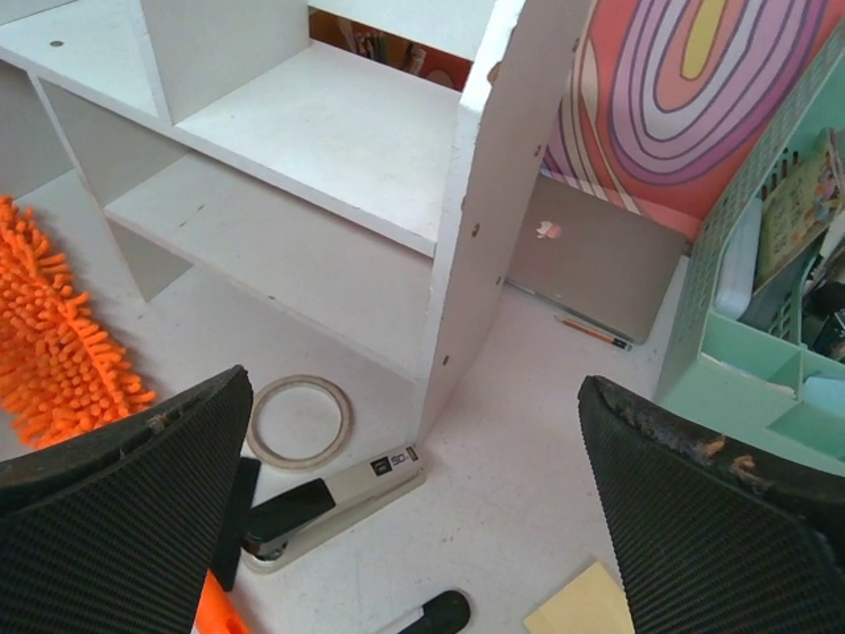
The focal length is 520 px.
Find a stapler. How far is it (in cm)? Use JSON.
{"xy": [288, 525], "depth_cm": 35.9}
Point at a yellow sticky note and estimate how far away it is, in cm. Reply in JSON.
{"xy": [590, 606], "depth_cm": 38.9}
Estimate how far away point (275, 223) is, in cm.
45.0
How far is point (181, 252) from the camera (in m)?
0.428
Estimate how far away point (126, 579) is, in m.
0.088
